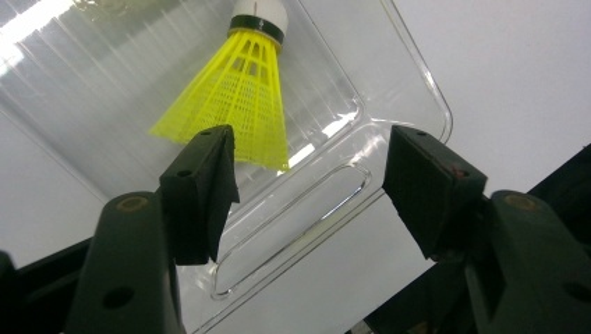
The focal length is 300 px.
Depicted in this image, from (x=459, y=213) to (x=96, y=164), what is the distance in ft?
0.567

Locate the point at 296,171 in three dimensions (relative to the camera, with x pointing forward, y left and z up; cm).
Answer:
(18.8, 0.0, -0.3)

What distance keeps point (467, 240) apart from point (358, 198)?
0.122 meters

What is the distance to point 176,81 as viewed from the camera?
16.0cm

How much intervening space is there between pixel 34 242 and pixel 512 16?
1.032 feet

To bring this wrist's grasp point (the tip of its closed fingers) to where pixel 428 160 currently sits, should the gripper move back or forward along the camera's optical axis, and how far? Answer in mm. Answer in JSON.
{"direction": "back", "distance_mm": 22}

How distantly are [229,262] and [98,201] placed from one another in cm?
8.4

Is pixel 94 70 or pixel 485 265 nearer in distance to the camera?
pixel 485 265

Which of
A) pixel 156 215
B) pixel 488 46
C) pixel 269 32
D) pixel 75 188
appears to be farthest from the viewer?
pixel 488 46

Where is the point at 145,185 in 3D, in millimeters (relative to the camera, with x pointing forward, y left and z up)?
(171, 85, -10)

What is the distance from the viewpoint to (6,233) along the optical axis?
0.533 feet

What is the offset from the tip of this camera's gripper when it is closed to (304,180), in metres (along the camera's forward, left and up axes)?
(0.083, -0.001, -0.013)

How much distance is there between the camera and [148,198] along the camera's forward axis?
0.078 metres

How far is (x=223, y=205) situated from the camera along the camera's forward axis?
3.95 inches

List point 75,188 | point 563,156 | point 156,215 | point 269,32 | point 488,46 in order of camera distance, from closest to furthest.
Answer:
point 156,215 → point 269,32 → point 75,188 → point 488,46 → point 563,156

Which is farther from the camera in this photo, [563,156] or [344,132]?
[563,156]

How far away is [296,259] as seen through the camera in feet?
0.675

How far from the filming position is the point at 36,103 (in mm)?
149

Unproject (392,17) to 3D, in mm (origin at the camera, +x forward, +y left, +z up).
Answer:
(174, -56, 87)

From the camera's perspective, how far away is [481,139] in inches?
8.27

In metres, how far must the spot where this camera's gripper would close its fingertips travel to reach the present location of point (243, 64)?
0.059

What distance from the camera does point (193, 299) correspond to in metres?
0.197

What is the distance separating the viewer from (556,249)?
60 millimetres

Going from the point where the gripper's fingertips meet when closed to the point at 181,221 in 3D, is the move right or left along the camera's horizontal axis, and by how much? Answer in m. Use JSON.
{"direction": "left", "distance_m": 0.034}

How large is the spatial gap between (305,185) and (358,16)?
0.104 meters

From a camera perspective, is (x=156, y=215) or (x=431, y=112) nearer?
(x=156, y=215)

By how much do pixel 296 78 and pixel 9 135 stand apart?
0.150 metres
